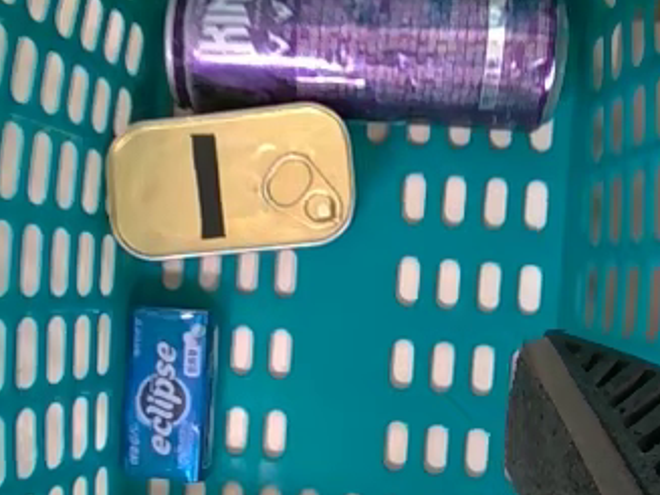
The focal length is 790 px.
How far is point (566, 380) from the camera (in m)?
0.104
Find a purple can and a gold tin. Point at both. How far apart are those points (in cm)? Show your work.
Purple can: pixel (368, 53), depth ~ 30.3 cm
Gold tin: pixel (231, 180), depth ~ 31.8 cm
Offset across the image ~ 7.1 cm
Depth offset = 31.8 - 30.3 = 1.5 cm
Distance = sqrt(offset across the image**2 + depth offset**2) = sqrt(7.1**2 + 1.5**2) = 7.3 cm
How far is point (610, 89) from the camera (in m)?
0.307
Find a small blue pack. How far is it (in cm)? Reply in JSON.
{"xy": [168, 394], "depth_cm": 34.8}
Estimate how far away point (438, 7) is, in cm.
30.0
